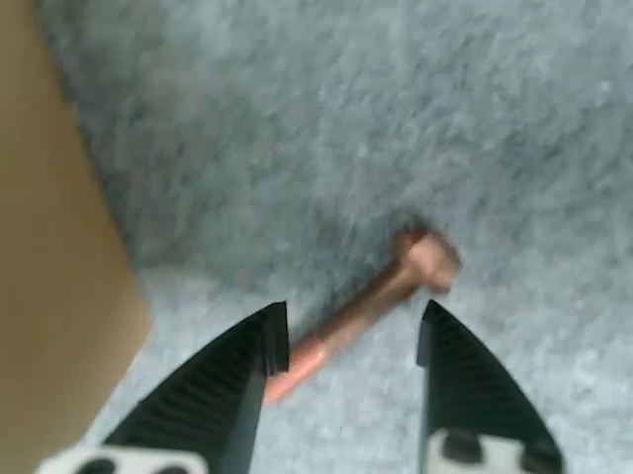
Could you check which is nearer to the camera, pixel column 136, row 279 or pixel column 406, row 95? pixel column 406, row 95
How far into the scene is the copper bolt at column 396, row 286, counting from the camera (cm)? 12.7
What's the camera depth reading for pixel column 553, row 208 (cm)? 12.0
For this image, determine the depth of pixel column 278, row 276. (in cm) 13.3
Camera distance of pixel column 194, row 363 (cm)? 10.2
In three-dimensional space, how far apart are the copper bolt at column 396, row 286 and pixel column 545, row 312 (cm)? 4.6
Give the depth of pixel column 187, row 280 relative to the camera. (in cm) 13.7
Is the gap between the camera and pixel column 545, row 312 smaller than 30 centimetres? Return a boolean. true
